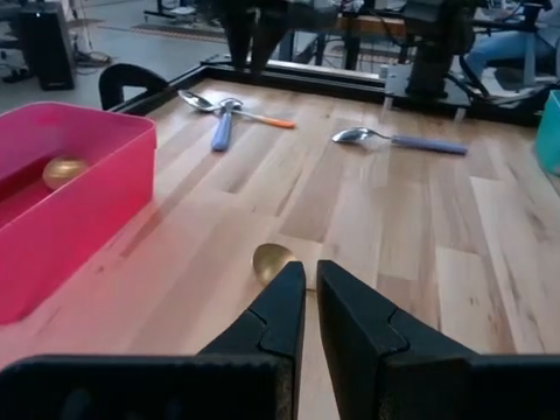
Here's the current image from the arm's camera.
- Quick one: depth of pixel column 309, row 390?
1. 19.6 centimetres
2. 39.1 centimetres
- 1
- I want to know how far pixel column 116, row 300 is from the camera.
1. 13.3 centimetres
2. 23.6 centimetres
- 2
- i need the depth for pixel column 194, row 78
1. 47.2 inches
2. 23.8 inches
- 2
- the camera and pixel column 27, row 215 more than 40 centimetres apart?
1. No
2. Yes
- 1
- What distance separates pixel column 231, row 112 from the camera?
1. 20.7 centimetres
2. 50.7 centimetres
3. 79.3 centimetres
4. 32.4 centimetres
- 2
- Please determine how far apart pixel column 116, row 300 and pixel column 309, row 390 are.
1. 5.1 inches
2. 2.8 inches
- 1
